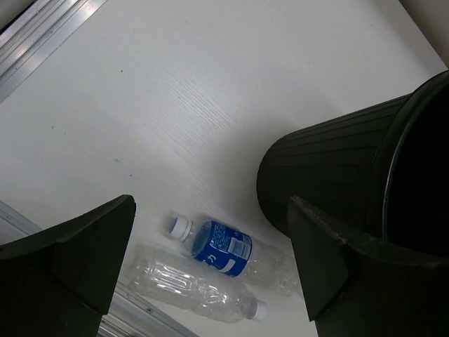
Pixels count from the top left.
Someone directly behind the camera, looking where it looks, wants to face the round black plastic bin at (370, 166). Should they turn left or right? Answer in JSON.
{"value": "right"}
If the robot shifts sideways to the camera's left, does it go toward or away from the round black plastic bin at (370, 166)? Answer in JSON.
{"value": "away from"}
